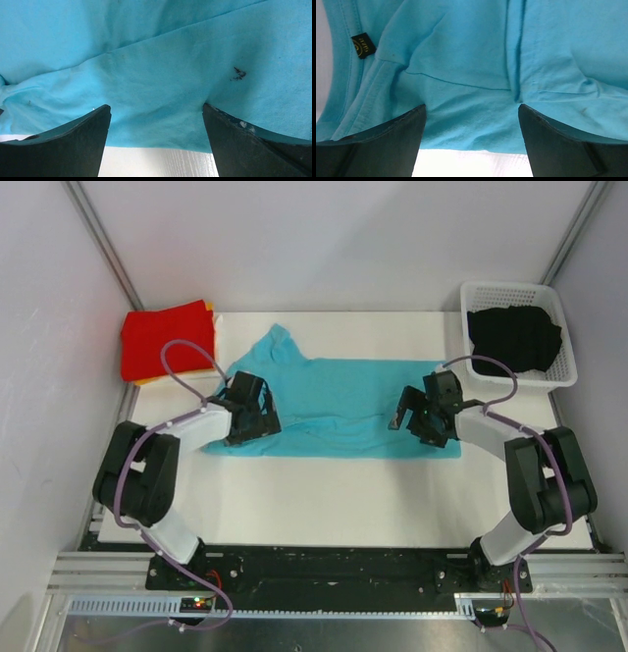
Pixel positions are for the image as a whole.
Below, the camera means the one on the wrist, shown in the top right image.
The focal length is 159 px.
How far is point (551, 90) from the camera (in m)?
0.157
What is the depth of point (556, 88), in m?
0.157
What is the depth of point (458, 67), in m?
0.142
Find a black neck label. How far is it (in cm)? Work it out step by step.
Position in the image: (363, 45)
Edge pixels: (360, 34), (368, 55)
Span in the image = √((368 - 360)² + (55 - 34)²) = 22 px
Real span ≈ 1.7 cm
Distance from the camera = focal length · real span / span in the image = 159 · 1.7 / 22 = 12.3 cm
